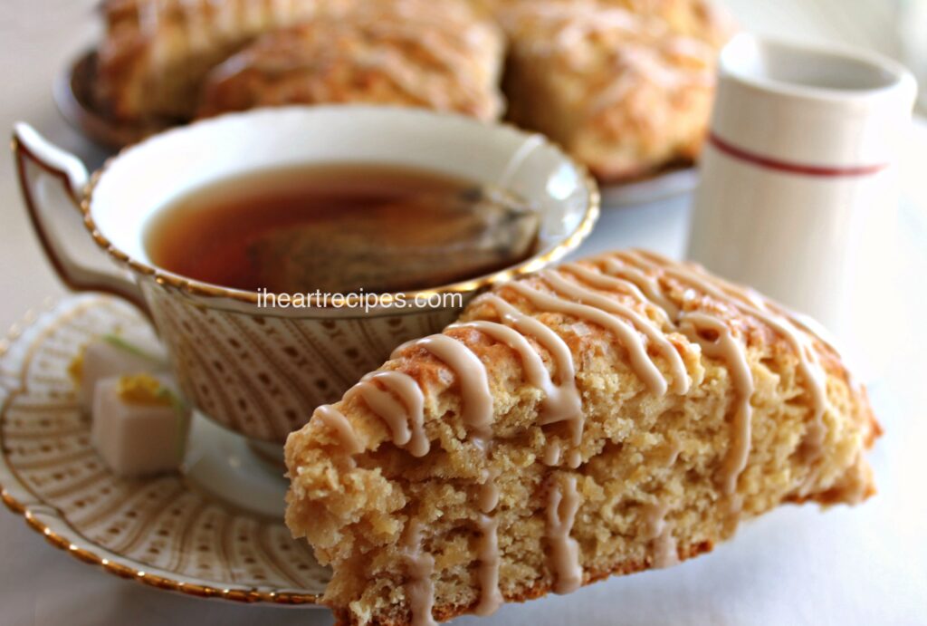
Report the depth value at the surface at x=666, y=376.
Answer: approximately 23.8 cm
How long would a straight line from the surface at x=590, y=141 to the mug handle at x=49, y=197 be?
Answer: approximately 14.9 cm
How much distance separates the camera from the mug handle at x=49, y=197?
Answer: approximately 29.5 cm
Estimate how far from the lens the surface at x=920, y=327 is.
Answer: approximately 33.4 cm
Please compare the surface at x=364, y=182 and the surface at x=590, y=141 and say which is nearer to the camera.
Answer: the surface at x=364, y=182
